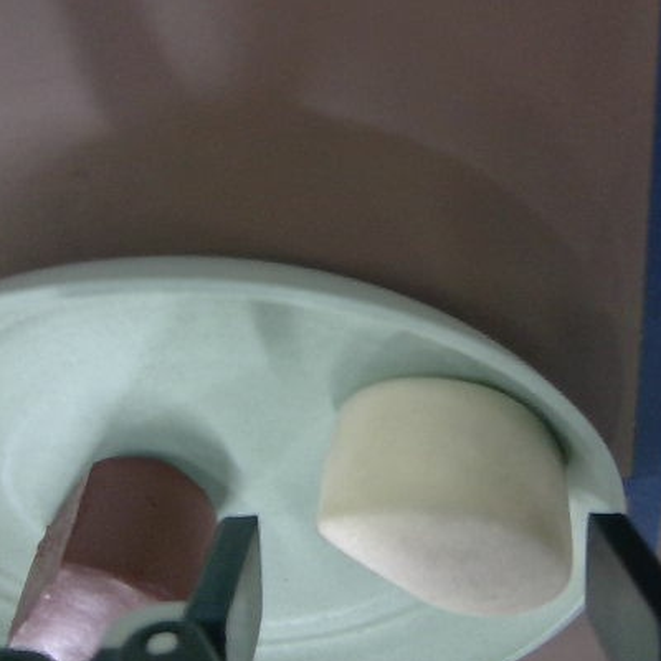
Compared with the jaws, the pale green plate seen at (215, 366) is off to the left.
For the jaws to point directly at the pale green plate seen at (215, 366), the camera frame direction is up.
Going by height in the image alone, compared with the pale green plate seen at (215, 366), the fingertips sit lower.
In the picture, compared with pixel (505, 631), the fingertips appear higher.
